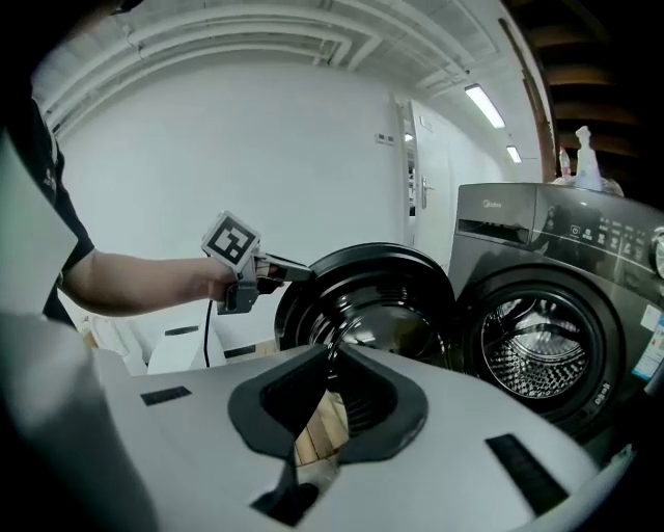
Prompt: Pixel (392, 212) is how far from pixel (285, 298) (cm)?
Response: 148

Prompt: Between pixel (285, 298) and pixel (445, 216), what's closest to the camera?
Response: pixel (285, 298)

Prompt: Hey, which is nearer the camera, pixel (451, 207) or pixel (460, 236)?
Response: pixel (460, 236)

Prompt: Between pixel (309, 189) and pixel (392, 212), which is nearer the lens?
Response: pixel (309, 189)

